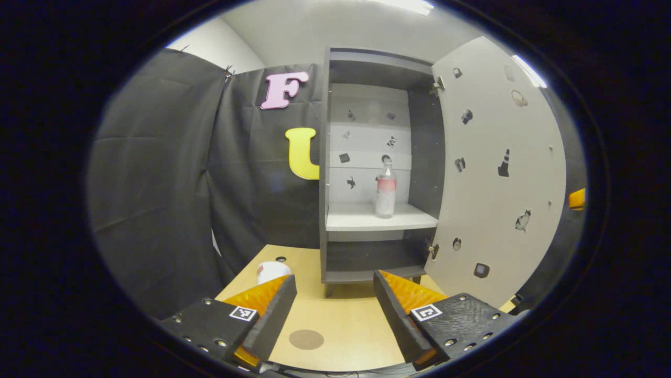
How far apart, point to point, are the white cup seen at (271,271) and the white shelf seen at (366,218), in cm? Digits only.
41
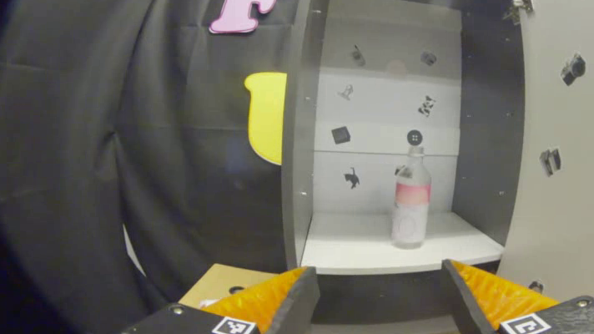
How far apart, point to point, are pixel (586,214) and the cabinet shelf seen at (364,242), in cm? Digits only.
39
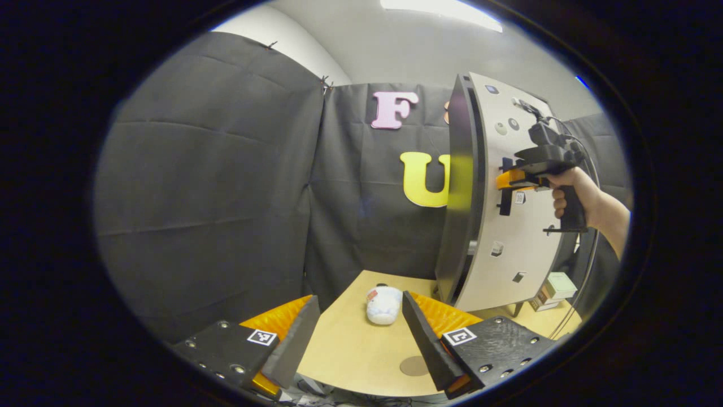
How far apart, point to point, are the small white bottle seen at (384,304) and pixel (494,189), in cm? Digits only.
51
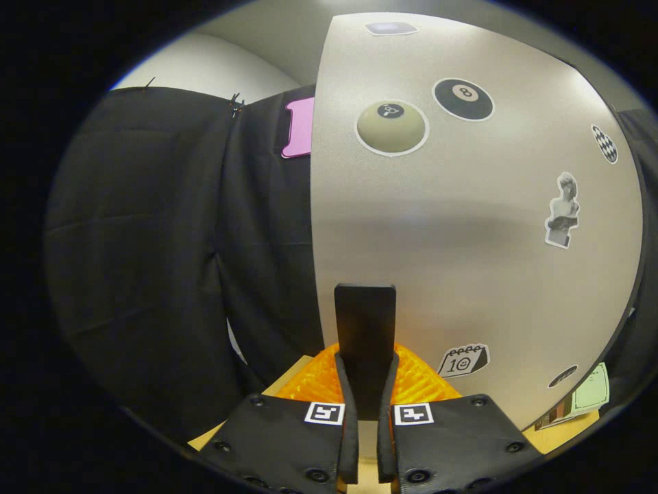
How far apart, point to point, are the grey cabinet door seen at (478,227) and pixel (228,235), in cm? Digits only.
68
